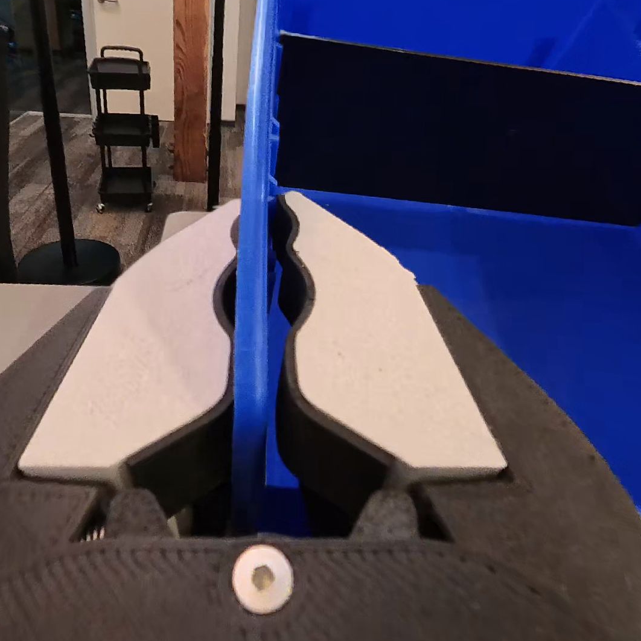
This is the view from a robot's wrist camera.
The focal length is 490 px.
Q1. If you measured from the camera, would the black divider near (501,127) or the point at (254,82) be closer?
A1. The point at (254,82).

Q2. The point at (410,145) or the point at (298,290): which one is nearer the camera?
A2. The point at (298,290).

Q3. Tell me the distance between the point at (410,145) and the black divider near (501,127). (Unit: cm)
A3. 3.5 cm.

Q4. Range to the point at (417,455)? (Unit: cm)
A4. 7.0 cm.

